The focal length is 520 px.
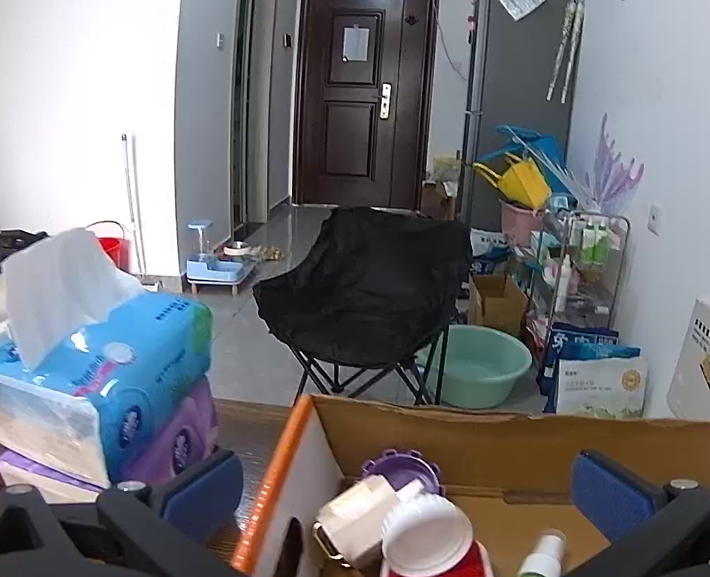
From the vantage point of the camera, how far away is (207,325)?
33.3 cm

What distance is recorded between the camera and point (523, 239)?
2.343 metres

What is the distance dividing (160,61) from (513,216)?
75.12 inches

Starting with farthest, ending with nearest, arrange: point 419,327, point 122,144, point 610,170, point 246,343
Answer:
1. point 122,144
2. point 246,343
3. point 610,170
4. point 419,327

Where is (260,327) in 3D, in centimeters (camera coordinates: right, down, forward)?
(-42.9, 17.1, 231.7)

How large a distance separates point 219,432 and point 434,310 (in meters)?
1.063

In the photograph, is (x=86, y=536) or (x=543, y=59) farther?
(x=543, y=59)

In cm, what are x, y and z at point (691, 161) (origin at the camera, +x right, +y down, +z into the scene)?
(96.9, -39.3, 125.2)

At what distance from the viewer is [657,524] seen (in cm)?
7.0

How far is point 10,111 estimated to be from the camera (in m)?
2.376

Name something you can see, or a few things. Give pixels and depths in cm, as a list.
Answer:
- small green spray bottle (539, 564): 23.3 cm
- orange-edged cardboard box (383, 415): 30.8 cm
- white-lidded red container (425, 535): 20.3 cm
- beige jar (354, 520): 24.4 cm
- black chair (362, 287): 157.3 cm

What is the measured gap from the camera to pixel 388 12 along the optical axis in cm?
398.7

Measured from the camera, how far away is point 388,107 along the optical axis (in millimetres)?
4279

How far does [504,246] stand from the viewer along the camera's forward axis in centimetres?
255.8

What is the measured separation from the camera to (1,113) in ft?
7.836

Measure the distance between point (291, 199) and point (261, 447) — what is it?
14.484 feet

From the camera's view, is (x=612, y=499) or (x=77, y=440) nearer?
(x=612, y=499)

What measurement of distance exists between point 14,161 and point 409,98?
312.1 cm
